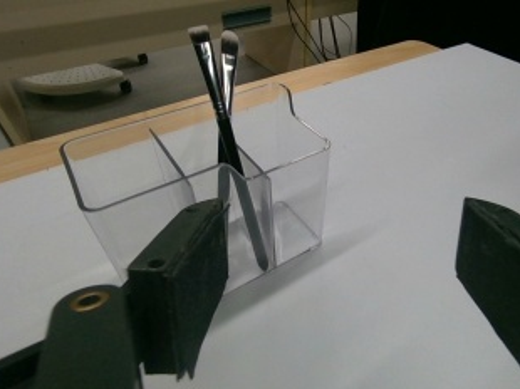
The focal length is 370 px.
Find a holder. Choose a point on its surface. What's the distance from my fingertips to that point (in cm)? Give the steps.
Where the fingertips would meet: at (336, 225), depth ≈ 11.4 cm
Holder: at (143, 170), depth ≈ 20.4 cm
Ahead = object depth − fingertip depth = 20.4 − 11.4 = 9.0 cm
Right of the fingertips ≈ -10.1 cm
Down from the fingertips ≈ -2.5 cm
Straight-line distance = √(ahead² + right² + down²) = √(9.0² + (-10.1)² + (-2.5)²) = 13.8 cm
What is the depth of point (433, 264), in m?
0.255
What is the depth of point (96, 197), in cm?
18.4
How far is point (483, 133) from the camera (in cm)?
38.3
